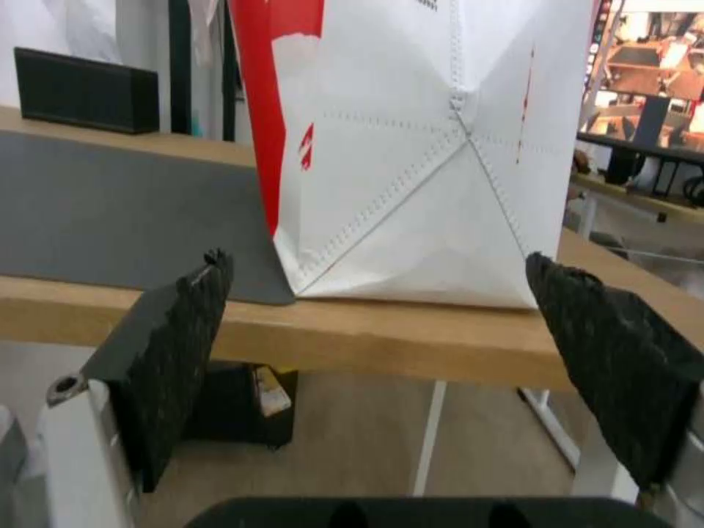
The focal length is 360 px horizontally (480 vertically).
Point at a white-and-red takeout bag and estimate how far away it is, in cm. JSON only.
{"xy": [414, 122], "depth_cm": 22.8}
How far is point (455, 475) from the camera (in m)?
1.216
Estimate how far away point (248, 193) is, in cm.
45.1
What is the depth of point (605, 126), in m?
1.130
